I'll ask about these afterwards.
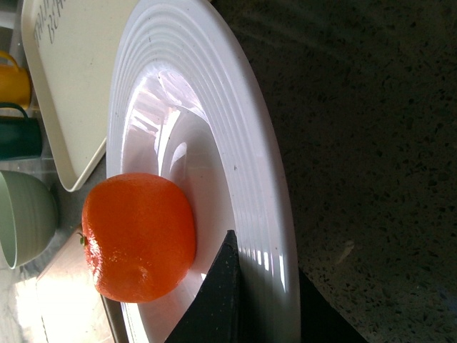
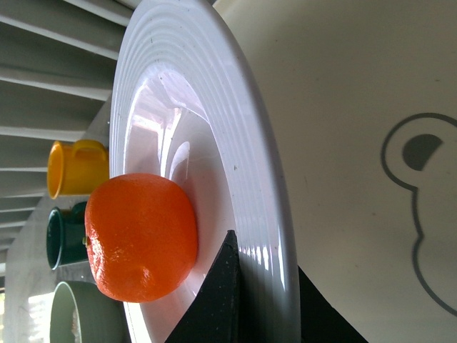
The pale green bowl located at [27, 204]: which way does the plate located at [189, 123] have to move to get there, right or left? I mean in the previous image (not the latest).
left
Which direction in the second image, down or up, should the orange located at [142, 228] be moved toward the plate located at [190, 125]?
up
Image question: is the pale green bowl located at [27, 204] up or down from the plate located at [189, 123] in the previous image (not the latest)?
down
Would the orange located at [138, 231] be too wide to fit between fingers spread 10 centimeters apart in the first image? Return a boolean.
False
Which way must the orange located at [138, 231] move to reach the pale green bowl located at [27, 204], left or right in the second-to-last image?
left
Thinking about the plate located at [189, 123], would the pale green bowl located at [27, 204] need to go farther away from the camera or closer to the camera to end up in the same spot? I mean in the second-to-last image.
closer
